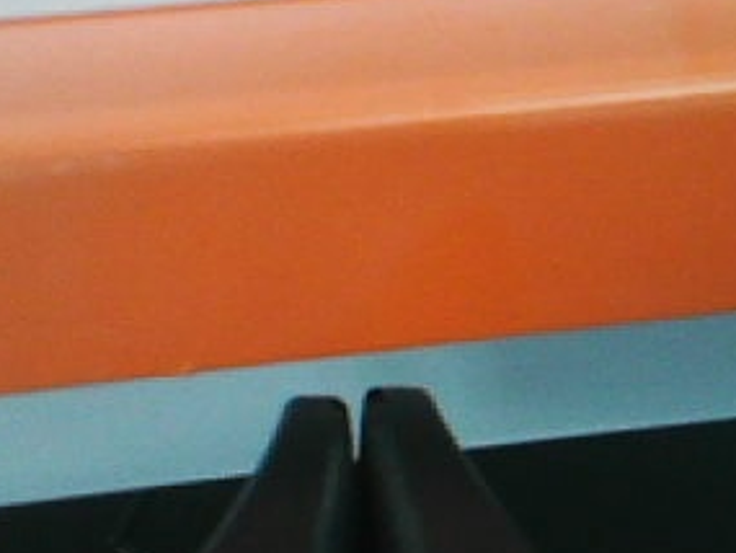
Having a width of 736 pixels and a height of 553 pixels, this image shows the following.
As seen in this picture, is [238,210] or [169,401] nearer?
[238,210]

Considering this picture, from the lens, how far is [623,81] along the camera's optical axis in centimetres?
11.5

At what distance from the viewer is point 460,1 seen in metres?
0.13

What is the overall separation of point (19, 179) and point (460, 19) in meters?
0.05

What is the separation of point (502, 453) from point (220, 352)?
0.09 metres

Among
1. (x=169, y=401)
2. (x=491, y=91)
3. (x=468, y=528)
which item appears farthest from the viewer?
(x=169, y=401)

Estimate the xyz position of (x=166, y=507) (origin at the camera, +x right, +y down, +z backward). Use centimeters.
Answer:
(-2.9, 3.3, -18.9)

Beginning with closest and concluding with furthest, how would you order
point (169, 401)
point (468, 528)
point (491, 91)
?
point (468, 528) → point (491, 91) → point (169, 401)

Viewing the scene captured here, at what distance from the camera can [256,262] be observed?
114mm

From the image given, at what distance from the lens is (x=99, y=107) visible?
11.2 centimetres

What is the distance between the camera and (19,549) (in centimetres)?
19.2

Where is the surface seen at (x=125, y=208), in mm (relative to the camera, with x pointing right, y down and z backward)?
(-21, -6, -108)

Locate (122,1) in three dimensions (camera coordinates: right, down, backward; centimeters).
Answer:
(-2.7, -3.0, -13.6)

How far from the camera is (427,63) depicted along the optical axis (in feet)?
0.40

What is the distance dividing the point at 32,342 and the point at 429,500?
0.04 metres

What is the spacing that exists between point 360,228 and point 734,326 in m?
0.09

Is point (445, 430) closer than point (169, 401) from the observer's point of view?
Yes

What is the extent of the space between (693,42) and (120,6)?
0.198ft

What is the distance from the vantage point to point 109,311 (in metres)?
0.11

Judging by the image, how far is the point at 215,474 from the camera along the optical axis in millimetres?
190

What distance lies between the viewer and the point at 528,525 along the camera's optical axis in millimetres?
195

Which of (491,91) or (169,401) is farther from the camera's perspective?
(169,401)

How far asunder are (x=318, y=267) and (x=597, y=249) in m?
0.03
